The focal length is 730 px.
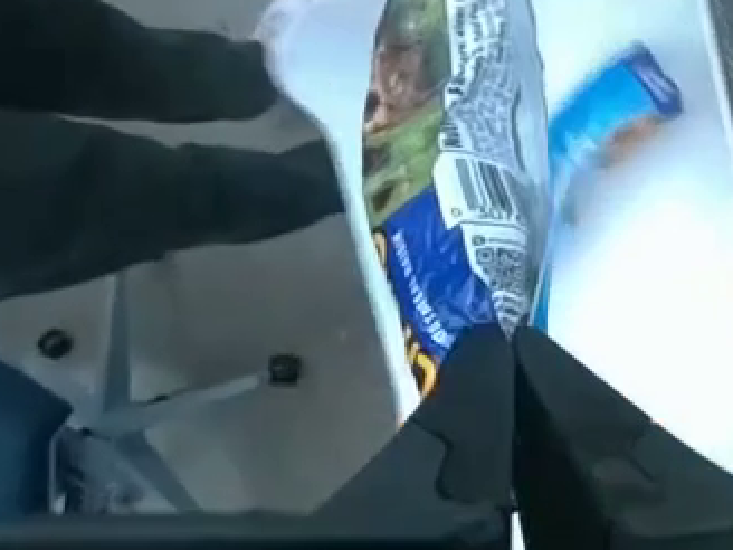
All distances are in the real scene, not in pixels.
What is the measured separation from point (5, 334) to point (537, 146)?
175.2 cm

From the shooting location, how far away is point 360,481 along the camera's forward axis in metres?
0.06

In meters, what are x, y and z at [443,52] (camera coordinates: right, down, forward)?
(0.014, -0.039, 0.123)

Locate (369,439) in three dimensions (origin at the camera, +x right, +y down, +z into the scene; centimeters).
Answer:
(1.0, 28.7, 129.6)

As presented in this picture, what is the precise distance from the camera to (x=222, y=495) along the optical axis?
4.981ft

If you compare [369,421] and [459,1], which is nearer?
[459,1]

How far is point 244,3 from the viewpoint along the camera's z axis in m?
1.29

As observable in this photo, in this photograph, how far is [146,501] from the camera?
1.44m

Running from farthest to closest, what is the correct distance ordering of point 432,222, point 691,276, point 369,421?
point 369,421 → point 691,276 → point 432,222

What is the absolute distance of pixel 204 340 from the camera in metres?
1.46

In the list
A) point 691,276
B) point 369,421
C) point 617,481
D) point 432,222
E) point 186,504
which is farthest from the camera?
point 186,504

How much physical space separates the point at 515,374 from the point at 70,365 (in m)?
1.65

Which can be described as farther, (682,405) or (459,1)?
(682,405)

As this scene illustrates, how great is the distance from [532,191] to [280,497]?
140.4 cm

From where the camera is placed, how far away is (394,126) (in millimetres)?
125

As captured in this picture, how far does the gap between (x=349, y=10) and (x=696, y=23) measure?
5.11 inches

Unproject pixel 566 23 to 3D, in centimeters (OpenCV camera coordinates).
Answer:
(7.9, -9.9, 27.6)

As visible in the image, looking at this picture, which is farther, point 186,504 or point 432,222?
point 186,504

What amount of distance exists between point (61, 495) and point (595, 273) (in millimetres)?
1109

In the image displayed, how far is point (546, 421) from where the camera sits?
0.08 metres

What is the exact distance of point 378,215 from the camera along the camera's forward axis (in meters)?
0.12

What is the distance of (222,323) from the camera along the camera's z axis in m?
1.43

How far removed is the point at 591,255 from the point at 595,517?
0.23 meters
